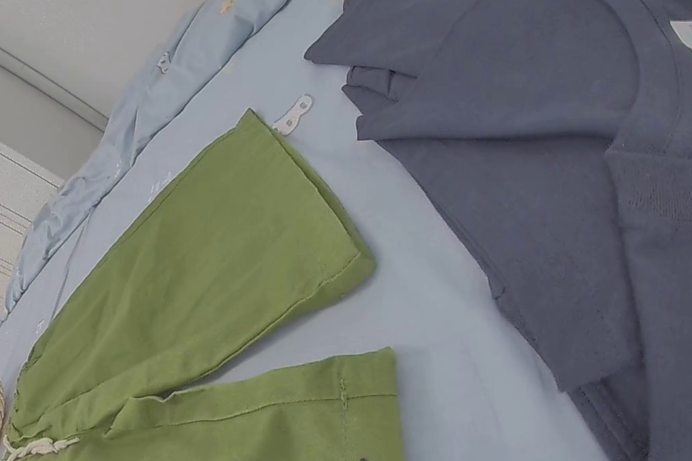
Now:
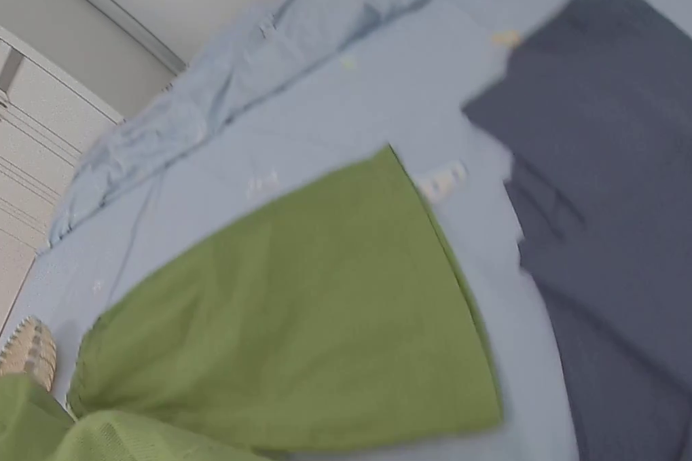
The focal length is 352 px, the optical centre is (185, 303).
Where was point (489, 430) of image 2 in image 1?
[366, 282]
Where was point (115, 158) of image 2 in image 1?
[53, 212]
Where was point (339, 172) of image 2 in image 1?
[212, 148]
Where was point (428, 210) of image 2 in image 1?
[280, 139]
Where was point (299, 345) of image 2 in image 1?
[182, 296]
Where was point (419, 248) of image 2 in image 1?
[273, 168]
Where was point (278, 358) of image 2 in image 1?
[164, 315]
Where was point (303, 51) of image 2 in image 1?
[192, 74]
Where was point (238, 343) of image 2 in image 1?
[128, 312]
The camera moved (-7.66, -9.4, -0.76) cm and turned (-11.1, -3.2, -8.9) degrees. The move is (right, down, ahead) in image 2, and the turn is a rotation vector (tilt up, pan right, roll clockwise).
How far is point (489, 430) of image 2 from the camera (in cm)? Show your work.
In image 1: (366, 282)
Lens distortion: too large to triangulate
Estimated depth ≈ 15.3 cm
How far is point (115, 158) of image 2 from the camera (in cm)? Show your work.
In image 1: (53, 212)
Lens distortion: too large to triangulate
Estimated depth ≈ 90.6 cm
